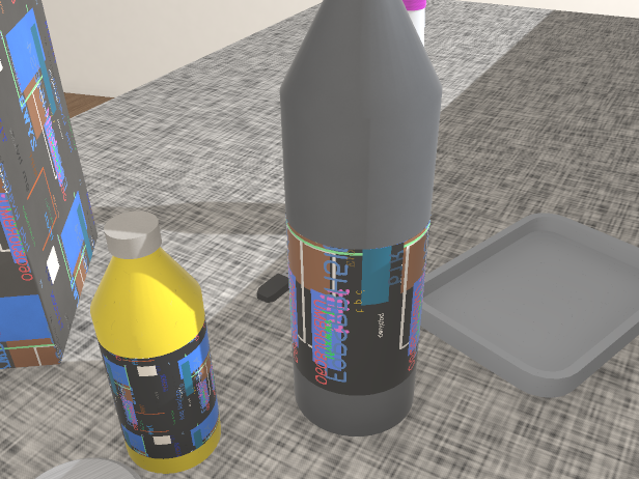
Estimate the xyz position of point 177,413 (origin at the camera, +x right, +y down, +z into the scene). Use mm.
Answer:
(-87, 107, 404)

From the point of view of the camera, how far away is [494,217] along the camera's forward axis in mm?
699

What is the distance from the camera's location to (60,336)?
20.66 inches

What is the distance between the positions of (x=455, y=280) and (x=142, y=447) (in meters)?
0.314

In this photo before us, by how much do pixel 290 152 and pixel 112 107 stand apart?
698 millimetres

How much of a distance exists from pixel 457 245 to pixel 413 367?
9.05 inches

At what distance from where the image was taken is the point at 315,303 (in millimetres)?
404

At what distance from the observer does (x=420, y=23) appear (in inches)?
22.71

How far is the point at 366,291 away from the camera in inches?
15.30

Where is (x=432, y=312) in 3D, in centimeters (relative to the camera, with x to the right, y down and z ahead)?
(9.0, 5.9, 53.9)

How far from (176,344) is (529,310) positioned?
318mm

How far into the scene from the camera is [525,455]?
0.443m

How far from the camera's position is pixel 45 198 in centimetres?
51.6

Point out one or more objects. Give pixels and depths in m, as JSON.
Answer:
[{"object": "bottle", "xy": [156, 349], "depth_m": 0.373}, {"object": "tray", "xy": [548, 301], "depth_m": 0.576}, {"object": "USB stick", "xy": [274, 287], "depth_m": 0.586}]

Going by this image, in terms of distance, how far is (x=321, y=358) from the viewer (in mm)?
426
